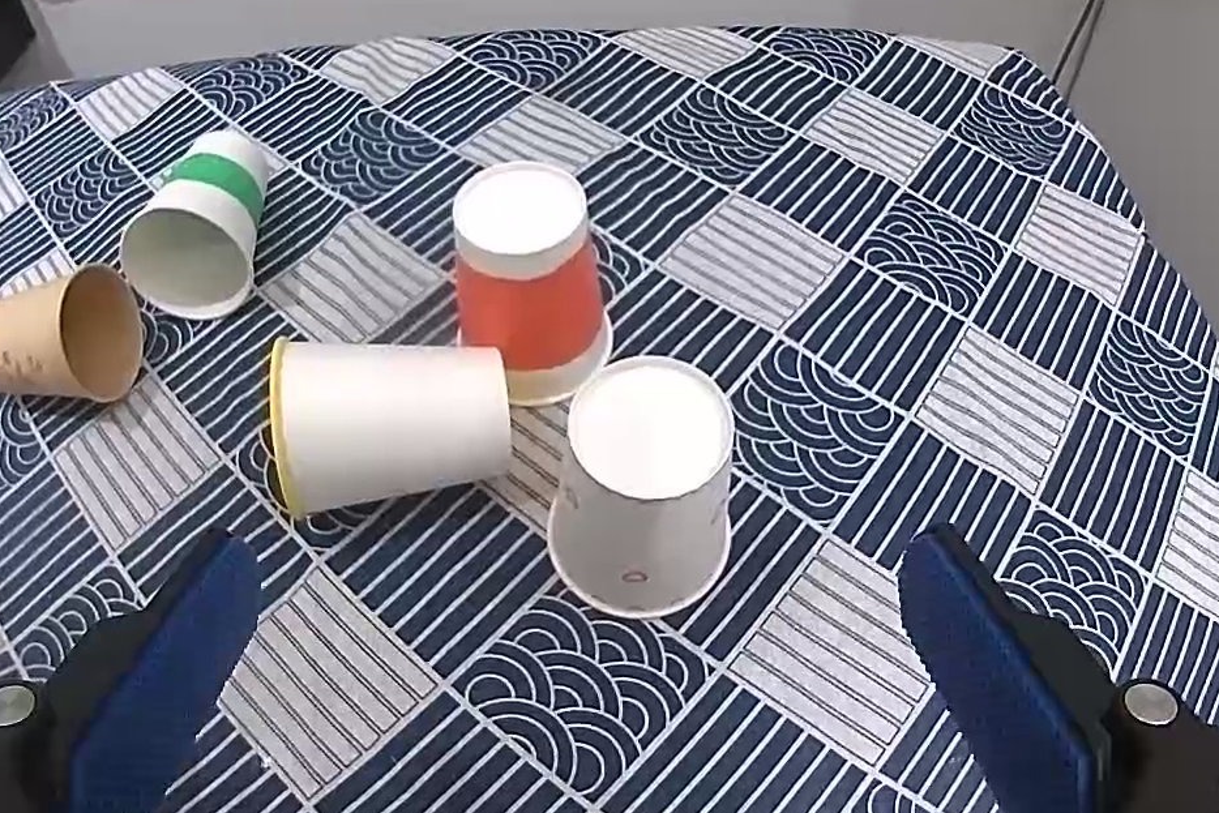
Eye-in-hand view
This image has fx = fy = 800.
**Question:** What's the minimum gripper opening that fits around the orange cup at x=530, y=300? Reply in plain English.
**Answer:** Around 0.057 m across.

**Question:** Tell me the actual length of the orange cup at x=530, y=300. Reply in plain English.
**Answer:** Maybe 0.105 m.

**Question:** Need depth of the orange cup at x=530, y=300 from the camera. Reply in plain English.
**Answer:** About 0.313 m.

